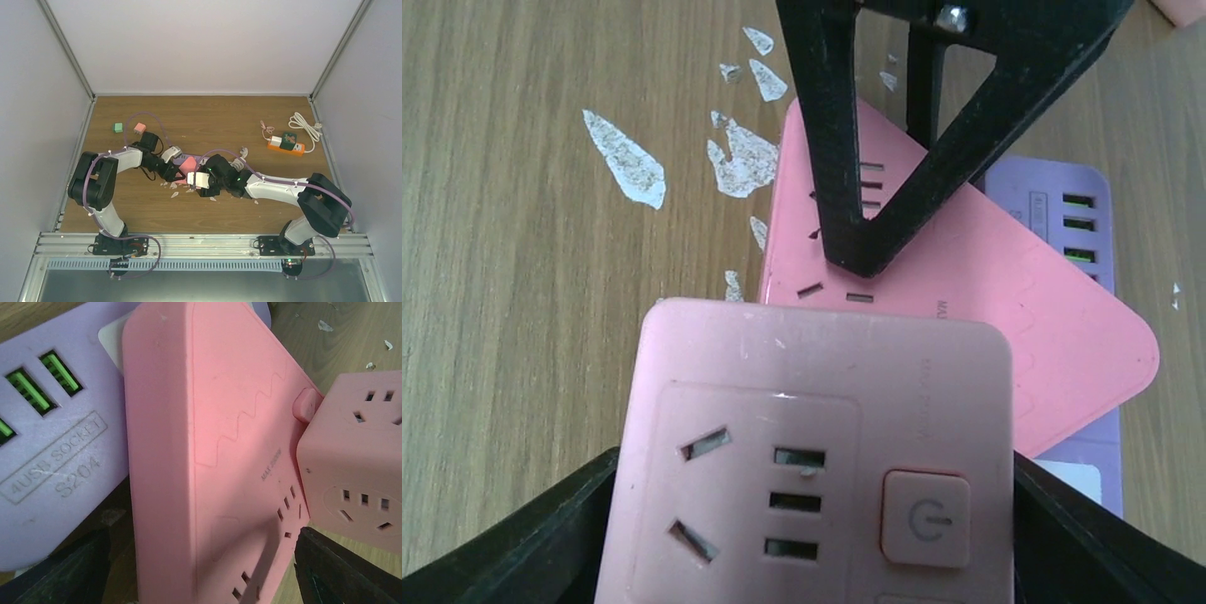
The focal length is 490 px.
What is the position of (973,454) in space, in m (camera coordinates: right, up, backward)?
(0.025, -0.022, -0.072)

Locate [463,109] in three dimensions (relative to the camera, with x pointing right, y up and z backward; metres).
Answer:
(-0.099, 0.056, -0.141)

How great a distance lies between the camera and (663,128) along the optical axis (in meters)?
0.165

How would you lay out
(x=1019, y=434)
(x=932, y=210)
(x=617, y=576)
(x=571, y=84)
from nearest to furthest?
1. (x=617, y=576)
2. (x=932, y=210)
3. (x=1019, y=434)
4. (x=571, y=84)

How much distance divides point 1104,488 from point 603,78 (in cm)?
21.2

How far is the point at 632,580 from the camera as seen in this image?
6.9 centimetres

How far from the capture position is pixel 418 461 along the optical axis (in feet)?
0.403

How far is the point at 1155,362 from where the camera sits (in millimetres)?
138

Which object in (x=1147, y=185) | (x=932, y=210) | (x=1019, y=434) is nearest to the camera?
(x=932, y=210)

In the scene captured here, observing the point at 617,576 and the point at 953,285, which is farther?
the point at 953,285

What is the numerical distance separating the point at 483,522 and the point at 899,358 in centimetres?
12.0

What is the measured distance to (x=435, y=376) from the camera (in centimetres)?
12.7

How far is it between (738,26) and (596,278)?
110 mm

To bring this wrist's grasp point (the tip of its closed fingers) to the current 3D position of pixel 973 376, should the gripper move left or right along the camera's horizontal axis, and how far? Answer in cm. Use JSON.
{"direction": "right", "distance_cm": 2.5}

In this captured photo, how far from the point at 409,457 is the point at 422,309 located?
0.123 feet

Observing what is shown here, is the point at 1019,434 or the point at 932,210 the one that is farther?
the point at 1019,434

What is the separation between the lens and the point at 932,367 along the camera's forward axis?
7.5 centimetres

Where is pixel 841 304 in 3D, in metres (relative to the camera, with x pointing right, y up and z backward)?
(0.010, 0.000, -0.140)

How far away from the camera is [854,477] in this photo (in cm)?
7.2

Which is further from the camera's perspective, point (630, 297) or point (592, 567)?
point (630, 297)

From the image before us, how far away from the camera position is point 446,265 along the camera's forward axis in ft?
0.434

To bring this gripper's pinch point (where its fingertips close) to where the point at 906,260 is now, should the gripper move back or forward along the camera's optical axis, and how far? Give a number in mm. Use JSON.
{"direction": "forward", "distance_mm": 48}

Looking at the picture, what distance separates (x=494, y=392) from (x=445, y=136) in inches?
2.89

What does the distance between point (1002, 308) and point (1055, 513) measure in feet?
0.264

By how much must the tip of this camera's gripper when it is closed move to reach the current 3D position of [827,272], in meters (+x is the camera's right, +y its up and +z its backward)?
(0.006, 0.042, -0.046)

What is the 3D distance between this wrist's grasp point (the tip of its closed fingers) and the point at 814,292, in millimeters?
57

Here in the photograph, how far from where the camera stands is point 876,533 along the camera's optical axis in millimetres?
70
